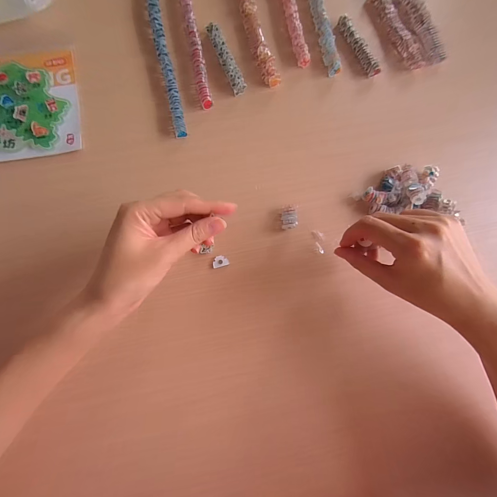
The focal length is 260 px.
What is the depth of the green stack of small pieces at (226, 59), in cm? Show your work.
Opposite edges: (210, 23), (242, 93)
Actual span ≈ 9.5 cm
Span in pixels = √((242 - 210)² + (93 - 23)²) = 77 px
Depth = focal length × actual span / span in pixels = 260 × 9.5 / 77 = 32.1 cm
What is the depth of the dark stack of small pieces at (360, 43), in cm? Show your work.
Opposite edges: (340, 17), (376, 75)
Actual span ≈ 9.0 cm
Span in pixels = √((376 - 340)² + (75 - 17)²) = 68 px
Depth = focal length × actual span / span in pixels = 260 × 9.0 / 68 = 34.4 cm
